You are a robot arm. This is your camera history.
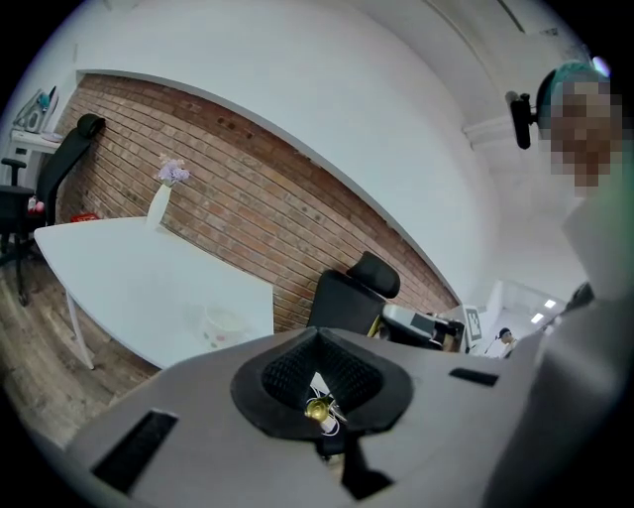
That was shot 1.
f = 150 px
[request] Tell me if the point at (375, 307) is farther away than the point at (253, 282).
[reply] yes
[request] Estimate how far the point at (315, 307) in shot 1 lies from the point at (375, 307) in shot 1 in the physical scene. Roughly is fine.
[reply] 0.41 m
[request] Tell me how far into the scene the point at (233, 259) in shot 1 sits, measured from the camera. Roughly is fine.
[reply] 0.74 m
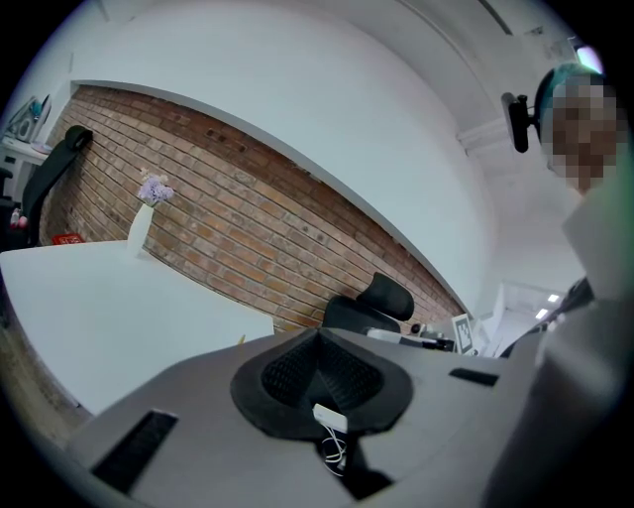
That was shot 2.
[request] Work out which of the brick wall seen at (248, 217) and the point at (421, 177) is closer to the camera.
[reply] the brick wall seen at (248, 217)
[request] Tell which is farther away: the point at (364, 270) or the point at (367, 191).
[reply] the point at (364, 270)
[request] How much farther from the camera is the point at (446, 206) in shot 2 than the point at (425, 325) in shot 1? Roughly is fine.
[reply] 0.72 m
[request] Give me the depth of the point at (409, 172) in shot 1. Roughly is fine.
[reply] 0.77 m
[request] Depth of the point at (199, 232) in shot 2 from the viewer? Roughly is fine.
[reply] 0.56 m
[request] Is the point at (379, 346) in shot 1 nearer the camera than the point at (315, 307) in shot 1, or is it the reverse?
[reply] the point at (379, 346) in shot 1
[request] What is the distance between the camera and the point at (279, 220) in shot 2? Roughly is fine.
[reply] 0.67 m
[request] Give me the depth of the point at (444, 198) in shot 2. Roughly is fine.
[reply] 0.87 m
